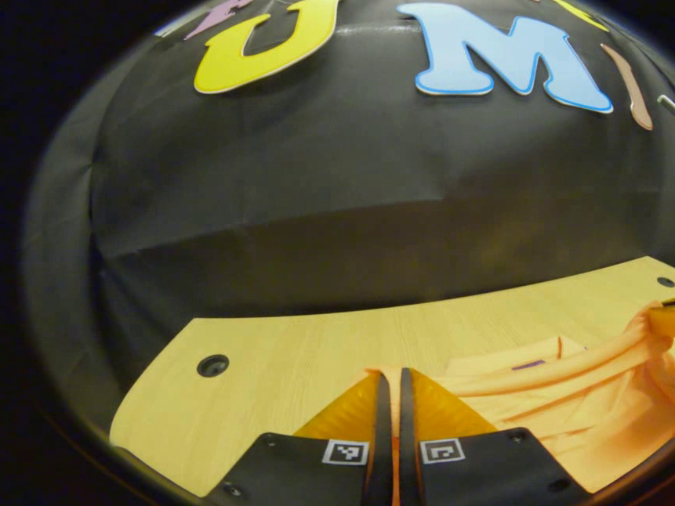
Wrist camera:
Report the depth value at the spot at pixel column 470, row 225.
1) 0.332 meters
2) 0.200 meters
1
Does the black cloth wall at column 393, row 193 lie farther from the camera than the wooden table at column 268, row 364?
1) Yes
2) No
1
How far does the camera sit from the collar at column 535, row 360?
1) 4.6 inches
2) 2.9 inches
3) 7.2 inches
3
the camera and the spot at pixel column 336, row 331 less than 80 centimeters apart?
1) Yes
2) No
1
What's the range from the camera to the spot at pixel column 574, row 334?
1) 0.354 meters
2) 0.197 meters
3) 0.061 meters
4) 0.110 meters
2
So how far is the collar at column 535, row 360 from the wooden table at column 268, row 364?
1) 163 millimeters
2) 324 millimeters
2
